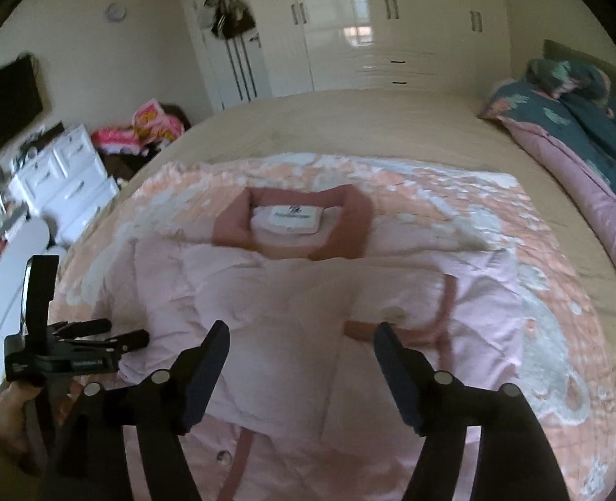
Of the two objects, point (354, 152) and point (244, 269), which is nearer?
point (244, 269)

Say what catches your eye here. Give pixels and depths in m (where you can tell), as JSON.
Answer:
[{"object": "white label", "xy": [290, 217], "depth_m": 0.376}, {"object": "darker pink cuff", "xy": [446, 304], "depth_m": 0.184}, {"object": "pale pink garment", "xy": [288, 304], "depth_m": 0.213}, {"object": "beige bed", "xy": [346, 121], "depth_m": 0.783}, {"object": "dark floral duvet", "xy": [575, 125]}]

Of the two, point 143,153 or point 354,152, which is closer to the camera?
point 354,152

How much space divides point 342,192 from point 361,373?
0.903ft

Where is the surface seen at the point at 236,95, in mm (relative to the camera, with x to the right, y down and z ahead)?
(-878, -1946, 2687)

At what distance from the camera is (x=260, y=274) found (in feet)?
0.781

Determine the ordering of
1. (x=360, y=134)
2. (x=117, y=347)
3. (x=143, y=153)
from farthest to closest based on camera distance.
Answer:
(x=143, y=153)
(x=360, y=134)
(x=117, y=347)

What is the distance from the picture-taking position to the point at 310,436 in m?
0.150

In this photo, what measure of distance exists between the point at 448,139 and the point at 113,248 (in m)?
0.909

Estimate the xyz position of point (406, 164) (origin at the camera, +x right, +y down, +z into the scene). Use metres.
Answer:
(0.211, -0.186, 0.499)

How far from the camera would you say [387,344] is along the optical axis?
0.099 meters

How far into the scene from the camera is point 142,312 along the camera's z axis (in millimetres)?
232

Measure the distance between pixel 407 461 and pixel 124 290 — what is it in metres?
0.355

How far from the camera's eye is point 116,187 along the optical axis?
1.247 meters

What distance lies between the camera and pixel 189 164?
596 millimetres

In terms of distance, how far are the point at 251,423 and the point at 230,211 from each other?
30.5 cm

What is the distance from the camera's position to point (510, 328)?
0.172 meters

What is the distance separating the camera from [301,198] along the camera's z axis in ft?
1.312
